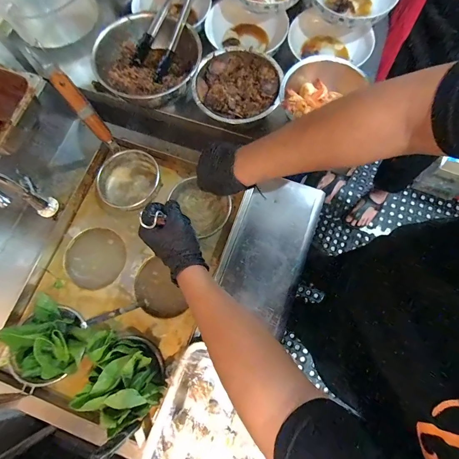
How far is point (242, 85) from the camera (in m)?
0.544
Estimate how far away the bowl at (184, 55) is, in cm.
58.9
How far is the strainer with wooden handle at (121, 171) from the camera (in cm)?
59.2
